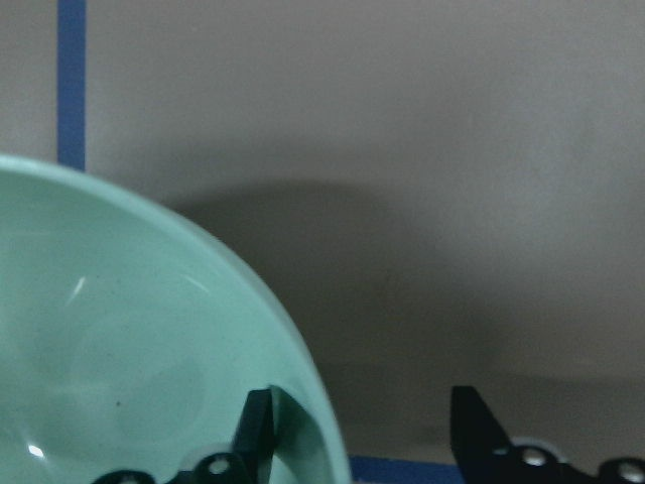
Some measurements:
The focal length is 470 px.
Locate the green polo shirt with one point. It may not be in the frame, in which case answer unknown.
unknown
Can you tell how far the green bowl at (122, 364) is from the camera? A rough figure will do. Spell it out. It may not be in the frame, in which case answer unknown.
seventeen centimetres
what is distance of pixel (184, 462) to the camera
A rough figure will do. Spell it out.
seventeen centimetres
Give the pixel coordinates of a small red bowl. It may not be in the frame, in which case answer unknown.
unknown
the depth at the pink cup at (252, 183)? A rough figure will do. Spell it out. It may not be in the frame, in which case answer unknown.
unknown
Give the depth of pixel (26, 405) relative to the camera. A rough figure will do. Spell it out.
seventeen centimetres
